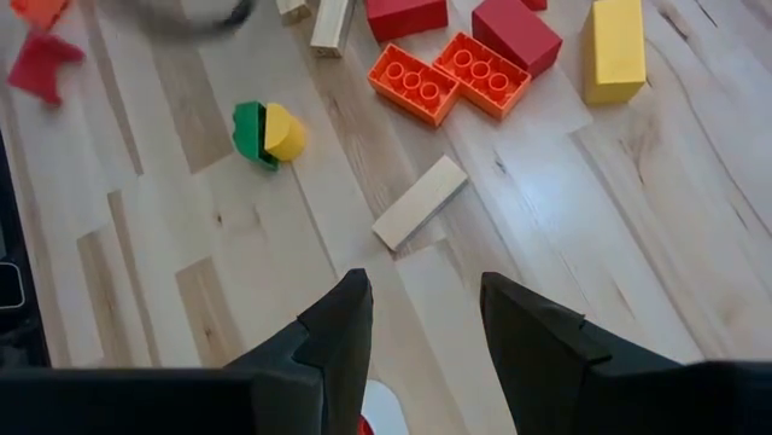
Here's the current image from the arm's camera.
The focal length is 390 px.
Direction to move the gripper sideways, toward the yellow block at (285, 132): left.
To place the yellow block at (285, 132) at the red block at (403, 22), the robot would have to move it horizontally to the right in the image.
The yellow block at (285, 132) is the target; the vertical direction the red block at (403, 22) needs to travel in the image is down.
